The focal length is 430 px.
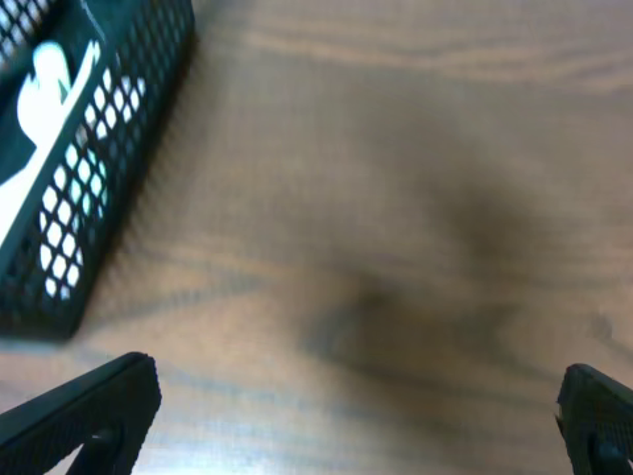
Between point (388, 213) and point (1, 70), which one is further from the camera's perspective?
point (1, 70)

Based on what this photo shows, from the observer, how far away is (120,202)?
0.277 m

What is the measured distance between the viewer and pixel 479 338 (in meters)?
0.246

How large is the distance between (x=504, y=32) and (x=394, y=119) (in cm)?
13.4

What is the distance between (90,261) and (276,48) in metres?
0.206

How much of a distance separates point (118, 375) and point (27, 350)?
0.206 m

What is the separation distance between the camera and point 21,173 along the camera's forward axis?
0.930ft

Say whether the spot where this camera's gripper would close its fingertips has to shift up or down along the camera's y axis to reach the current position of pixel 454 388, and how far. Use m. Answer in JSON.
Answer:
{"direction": "down", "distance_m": 0.051}

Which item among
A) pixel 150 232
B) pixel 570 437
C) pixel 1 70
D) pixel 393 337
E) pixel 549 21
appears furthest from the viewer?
pixel 549 21

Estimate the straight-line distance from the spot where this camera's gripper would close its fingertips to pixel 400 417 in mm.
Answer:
156

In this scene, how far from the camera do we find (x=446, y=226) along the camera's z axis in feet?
0.902

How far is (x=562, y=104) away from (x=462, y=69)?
0.268ft

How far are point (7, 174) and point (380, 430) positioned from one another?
281 millimetres

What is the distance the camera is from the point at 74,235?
233 millimetres

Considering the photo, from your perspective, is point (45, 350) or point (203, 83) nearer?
point (45, 350)

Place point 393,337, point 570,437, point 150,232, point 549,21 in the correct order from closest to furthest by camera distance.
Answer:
1. point 570,437
2. point 393,337
3. point 150,232
4. point 549,21

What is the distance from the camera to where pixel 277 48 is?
33.7cm

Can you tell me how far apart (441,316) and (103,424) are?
0.673ft

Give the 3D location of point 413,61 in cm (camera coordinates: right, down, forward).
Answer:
(7.7, -13.9, 33.0)

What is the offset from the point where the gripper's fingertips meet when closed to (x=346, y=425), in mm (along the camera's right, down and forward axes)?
(8, 67, 136)

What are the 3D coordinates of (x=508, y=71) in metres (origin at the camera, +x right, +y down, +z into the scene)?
(0.152, -0.131, 0.325)

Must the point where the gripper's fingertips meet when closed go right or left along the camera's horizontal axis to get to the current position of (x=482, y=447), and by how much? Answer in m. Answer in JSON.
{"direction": "right", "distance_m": 0.081}

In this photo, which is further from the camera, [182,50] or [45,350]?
[182,50]

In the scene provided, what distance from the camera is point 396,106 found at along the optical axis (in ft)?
1.028

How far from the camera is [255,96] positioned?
0.319 metres

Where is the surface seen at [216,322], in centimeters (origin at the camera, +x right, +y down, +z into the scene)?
(-5.7, 4.9, 25.5)

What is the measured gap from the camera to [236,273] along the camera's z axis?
10.49 inches
